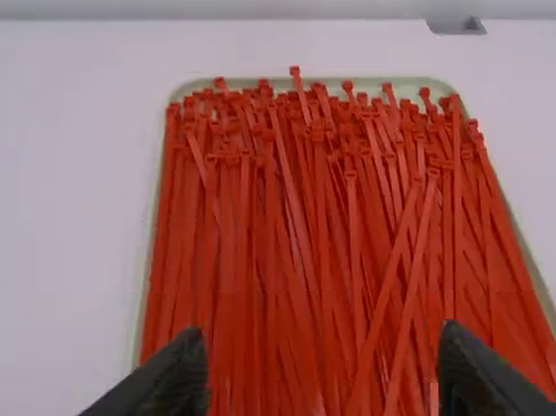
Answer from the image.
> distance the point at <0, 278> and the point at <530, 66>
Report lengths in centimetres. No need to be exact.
50 cm.
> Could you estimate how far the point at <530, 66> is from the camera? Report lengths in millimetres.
442 mm.
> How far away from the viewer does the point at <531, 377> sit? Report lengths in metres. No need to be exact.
0.25 m.
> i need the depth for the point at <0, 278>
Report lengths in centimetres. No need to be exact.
30 cm.
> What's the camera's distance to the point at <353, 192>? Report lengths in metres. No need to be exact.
0.32 m.
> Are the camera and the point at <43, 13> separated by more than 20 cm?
Yes.
